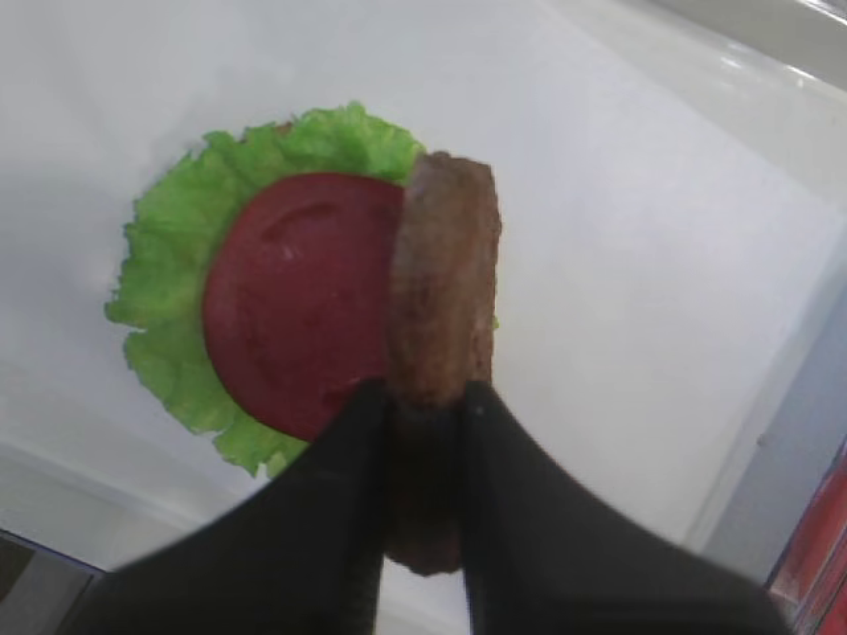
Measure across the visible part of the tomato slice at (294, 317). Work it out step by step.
True size ≈ 8.0 cm
Edges: (283, 432), (310, 174)
Apparent size = sqrt((310 - 283)^2 + (432 - 174)^2) = 259 px
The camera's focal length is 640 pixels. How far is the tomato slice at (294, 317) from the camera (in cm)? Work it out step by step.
Distance from the camera = focal length * true size / apparent size = 640 * 8.0 / 259 = 19.8 cm
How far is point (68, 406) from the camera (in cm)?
23.2
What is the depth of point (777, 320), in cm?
22.7
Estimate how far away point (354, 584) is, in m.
0.070
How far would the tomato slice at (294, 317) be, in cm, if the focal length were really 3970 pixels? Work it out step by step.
Distance from the camera = focal length * true size / apparent size = 3970 * 8.0 / 259 = 122.6 cm
